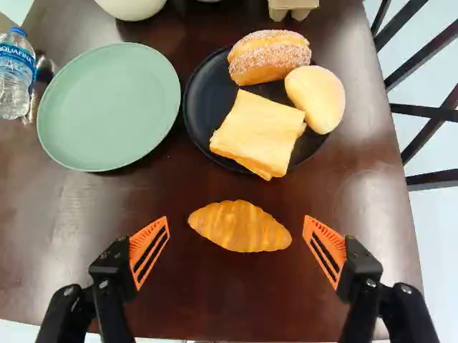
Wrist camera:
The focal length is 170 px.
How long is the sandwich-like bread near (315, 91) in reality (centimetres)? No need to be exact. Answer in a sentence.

It comes to about 10 centimeters.

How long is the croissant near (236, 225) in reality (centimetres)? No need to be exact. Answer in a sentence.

It comes to about 12 centimeters.

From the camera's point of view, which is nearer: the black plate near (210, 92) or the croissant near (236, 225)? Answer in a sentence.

The croissant is nearer the lens.

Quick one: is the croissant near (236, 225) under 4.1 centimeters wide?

no

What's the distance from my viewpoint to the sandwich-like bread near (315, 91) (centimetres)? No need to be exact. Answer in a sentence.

The sandwich-like bread near (315, 91) sits about 24 centimeters away.

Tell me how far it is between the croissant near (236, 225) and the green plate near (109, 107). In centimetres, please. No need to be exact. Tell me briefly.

~30 centimeters

